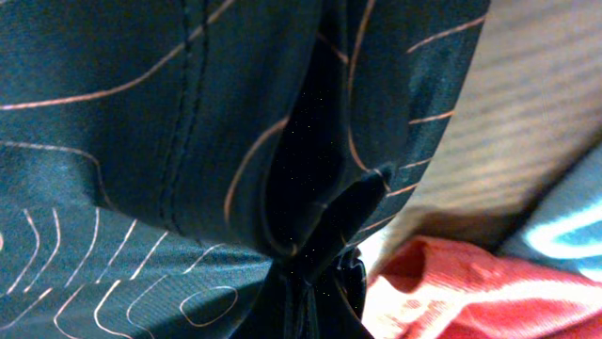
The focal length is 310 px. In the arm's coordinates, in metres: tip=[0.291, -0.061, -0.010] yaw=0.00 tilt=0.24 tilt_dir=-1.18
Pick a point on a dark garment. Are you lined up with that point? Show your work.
Dark garment: at (222, 127)
Going straight down, the gripper lands at: (296, 265)
Offset right in the image ≈ -0.015 m
Offset up in the image ≈ 0.054 m
Image right, in the arm's axes = (cos(yaw), sin(yaw)) = (cos(0.00), sin(0.00)) = (1.000, 0.000)
Image up, in the arm's axes = (-sin(yaw), cos(yaw)) = (0.000, 1.000)
Move = offset right × image right + offset up × image up = -0.015 × (1.000, 0.000) + 0.054 × (0.000, 1.000) = (-0.015, 0.054) m
Target = tip + move = (0.291, -0.061) + (-0.015, 0.054) = (0.276, -0.007) m
Length of the move = √((-0.015)² + 0.054²) = 0.056 m
Lined up (within 0.02 m)? 0.056 ≥ 0.02, so no
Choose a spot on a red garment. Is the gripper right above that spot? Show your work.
Red garment: at (450, 292)
Going straight down, the gripper lands at: (296, 265)
Offset right in the image ≈ 0.040 m
Offset up in the image ≈ 0.009 m, after correcting for the viewing angle (in raw pixels, the point is below the landing spot)
Image right, in the arm's axes = (cos(yaw), sin(yaw)) = (cos(0.00), sin(0.00)) = (1.000, 0.000)
Image up, in the arm's axes = (-sin(yaw), cos(yaw)) = (0.000, 1.000)
Move = offset right × image right + offset up × image up = 0.040 × (1.000, 0.000) + 0.009 × (0.000, 1.000) = (0.040, 0.009) m
Target = tip + move = (0.291, -0.061) + (0.040, 0.009) = (0.331, -0.052) m
Length of the move = √(0.040² + 0.009²) = 0.041 m
Lined up (within 0.02 m)? 0.041 ≥ 0.02, so no
